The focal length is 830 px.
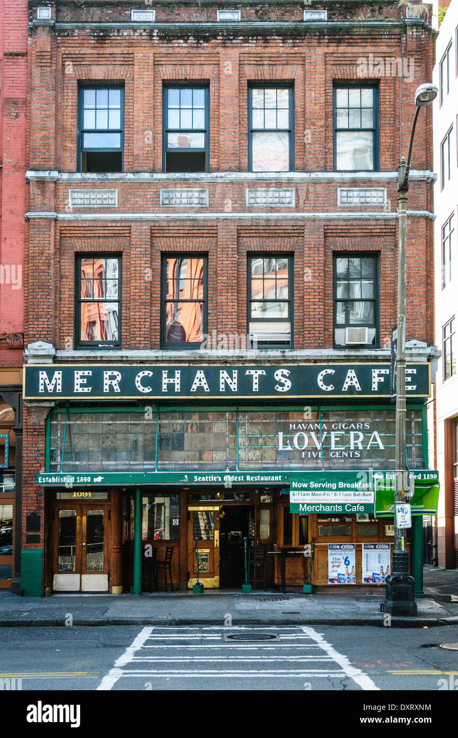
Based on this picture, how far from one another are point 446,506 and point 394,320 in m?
13.0

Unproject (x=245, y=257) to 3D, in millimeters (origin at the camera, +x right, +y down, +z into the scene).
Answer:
(409, -2775, 20516)

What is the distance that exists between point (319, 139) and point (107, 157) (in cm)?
537

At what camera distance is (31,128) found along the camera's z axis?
20.6 meters

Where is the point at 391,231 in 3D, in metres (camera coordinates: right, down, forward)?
(4.03, -3.42, 20.50)

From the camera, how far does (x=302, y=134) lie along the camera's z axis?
20703 millimetres

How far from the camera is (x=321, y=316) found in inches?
795

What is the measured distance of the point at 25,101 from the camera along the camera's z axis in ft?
69.0

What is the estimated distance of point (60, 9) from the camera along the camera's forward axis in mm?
20984

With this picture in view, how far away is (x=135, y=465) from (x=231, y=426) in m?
2.52

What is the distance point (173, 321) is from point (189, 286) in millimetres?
974

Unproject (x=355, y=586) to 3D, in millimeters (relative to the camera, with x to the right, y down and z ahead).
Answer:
(3023, 5215, 19766)

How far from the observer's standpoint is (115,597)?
1931 cm

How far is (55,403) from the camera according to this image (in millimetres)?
19953

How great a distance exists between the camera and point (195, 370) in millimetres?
19641

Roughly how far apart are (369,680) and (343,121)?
49.4 feet

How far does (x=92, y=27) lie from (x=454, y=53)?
15.8 metres

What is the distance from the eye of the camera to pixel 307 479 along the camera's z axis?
19.0 metres
